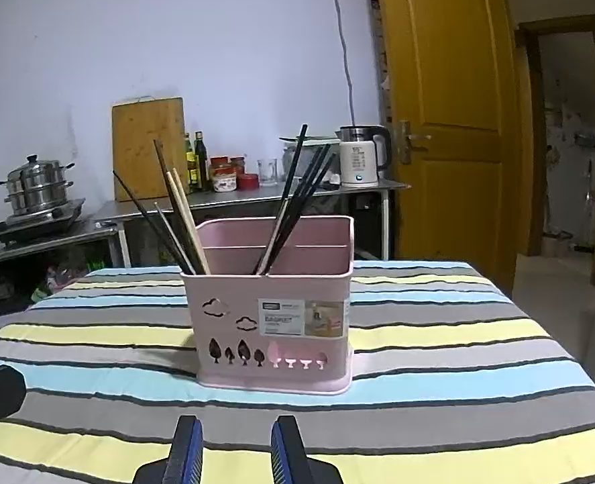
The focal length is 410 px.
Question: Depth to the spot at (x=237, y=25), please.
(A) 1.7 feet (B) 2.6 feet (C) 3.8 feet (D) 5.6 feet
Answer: (D)

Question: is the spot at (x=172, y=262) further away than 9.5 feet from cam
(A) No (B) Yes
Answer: (A)

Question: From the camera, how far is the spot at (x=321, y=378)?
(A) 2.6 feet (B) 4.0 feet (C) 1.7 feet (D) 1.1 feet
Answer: (D)

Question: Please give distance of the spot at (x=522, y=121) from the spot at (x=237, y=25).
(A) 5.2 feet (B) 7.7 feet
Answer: (B)

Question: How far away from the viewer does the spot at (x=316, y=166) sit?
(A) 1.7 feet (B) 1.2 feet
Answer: (B)

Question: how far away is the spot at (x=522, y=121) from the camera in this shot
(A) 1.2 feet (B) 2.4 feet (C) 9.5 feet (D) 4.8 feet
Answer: (C)

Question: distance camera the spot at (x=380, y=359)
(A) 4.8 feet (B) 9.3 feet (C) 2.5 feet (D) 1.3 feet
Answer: (D)

